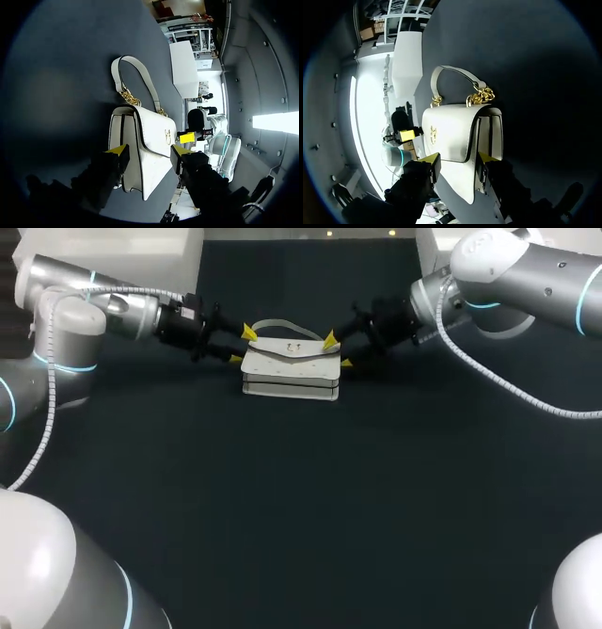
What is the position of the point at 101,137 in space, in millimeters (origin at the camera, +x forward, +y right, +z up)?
(125, -68, -38)

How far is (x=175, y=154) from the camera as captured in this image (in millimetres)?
93

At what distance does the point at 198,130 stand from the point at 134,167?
265mm

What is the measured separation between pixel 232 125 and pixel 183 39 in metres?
4.336

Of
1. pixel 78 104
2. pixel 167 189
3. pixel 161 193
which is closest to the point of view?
pixel 78 104

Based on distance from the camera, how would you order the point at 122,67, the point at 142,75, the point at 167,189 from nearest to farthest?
the point at 122,67, the point at 142,75, the point at 167,189

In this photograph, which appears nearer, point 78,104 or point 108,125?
point 78,104

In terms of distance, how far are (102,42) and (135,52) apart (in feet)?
0.334

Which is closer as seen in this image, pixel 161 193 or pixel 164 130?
pixel 164 130

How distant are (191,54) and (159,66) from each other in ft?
1.068

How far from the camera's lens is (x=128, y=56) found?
0.552ft

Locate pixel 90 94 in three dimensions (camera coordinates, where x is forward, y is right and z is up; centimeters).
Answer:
(11.2, -7.7, 2.2)

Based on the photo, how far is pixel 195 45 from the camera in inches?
121.59

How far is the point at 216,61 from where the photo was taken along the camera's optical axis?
155.37 inches

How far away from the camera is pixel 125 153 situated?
0.096m

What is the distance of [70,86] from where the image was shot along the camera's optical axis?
0.085 meters

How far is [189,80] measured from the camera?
0.498m

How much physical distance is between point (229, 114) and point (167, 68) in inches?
194.58

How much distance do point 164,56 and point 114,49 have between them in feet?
1.133

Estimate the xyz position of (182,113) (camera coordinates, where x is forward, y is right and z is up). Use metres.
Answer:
(0.850, 0.295, -0.016)

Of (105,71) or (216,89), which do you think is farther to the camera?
(216,89)

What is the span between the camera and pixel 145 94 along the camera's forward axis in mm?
247

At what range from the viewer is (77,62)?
0.088 m
